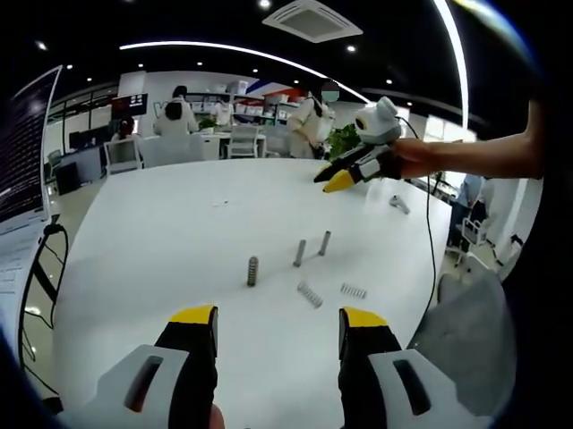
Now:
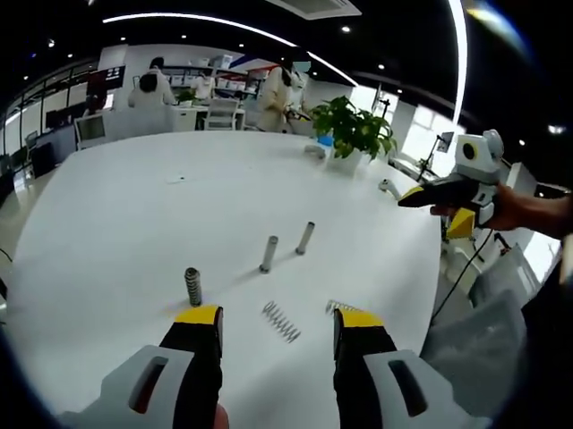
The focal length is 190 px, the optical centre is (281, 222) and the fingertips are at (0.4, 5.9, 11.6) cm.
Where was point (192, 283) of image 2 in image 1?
[252, 268]
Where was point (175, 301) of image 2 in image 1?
[230, 287]
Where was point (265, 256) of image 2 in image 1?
[297, 255]
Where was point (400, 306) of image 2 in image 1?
[405, 295]
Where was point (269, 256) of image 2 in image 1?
[300, 255]
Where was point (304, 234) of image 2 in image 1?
[324, 240]
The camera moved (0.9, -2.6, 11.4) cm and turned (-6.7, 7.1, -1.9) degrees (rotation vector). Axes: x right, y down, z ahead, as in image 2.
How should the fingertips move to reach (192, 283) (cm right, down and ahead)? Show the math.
In image 1: (252, 268)
Lens distortion: too large to triangulate
Depth by eye ≈ 16.0 cm
Right of the camera ≈ -8.5 cm
Down from the camera ≈ 5.9 cm
Offset = (right, down, depth) - fingertips = (-8.5, 5.9, 16.0) - (0.4, 5.9, 11.6) = (-8.9, 0.0, 4.4) cm
Is that point where the fingertips would close? no
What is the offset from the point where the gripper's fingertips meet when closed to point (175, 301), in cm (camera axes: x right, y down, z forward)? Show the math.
In image 1: (230, 287)
Lens distortion: too large to triangulate
Depth by eye ≈ 18.1 cm
Right of the camera ≈ -12.4 cm
Down from the camera ≈ 9.2 cm
Offset = (right, down, depth) - fingertips = (-12.4, 9.2, 18.1) - (0.4, 5.9, 11.6) = (-12.8, 3.3, 6.5) cm
Is that point where the fingertips would close? no
